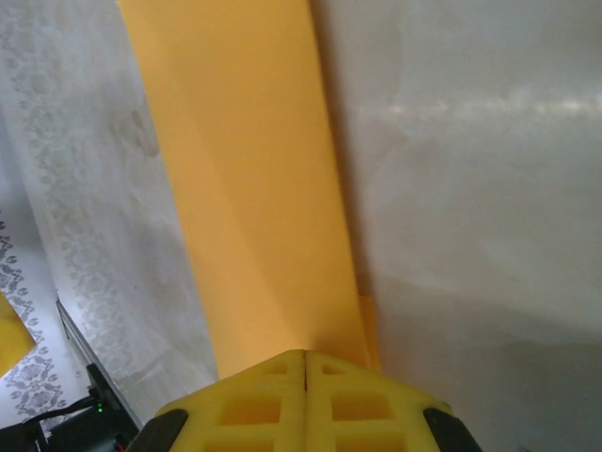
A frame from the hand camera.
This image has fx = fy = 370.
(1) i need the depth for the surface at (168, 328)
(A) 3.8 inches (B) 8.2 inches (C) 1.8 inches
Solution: B
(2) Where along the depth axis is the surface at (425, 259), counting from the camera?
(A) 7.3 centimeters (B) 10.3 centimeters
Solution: A
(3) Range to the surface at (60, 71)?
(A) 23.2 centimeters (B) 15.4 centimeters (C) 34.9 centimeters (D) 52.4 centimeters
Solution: A
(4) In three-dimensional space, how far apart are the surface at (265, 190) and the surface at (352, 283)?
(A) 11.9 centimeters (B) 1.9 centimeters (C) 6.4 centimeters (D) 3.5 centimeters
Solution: D
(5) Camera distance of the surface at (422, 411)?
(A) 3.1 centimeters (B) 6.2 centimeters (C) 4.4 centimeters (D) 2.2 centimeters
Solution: B
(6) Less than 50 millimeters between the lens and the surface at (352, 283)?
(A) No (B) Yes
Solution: A
